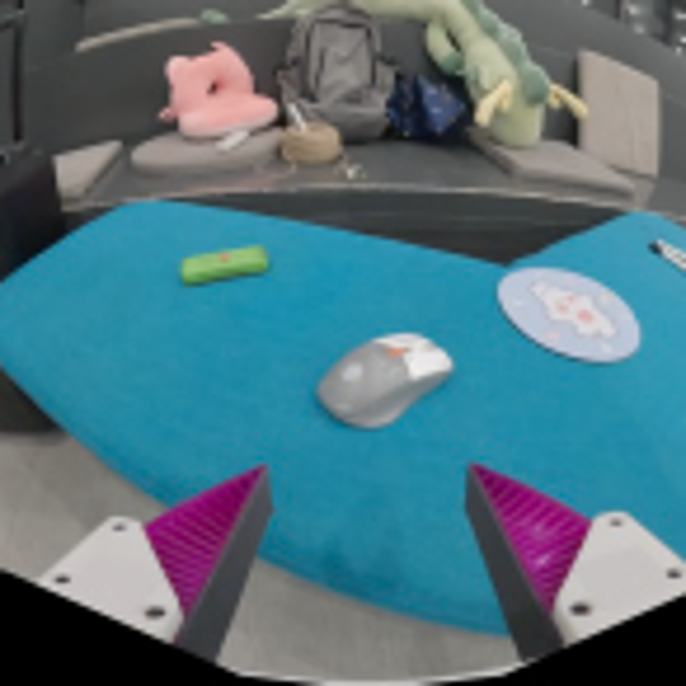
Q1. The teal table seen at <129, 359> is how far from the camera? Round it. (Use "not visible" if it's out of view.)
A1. Maybe 0.38 meters.

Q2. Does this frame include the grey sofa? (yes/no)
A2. yes

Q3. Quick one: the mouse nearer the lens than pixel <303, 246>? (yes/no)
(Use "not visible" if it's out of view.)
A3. yes

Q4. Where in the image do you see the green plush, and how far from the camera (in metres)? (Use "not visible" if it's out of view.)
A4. <434, 30>, 0.99 meters

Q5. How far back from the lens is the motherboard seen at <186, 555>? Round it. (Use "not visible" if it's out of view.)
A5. not visible

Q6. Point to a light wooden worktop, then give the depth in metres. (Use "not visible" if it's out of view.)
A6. not visible

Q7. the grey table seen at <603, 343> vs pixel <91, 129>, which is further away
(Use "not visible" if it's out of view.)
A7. not visible

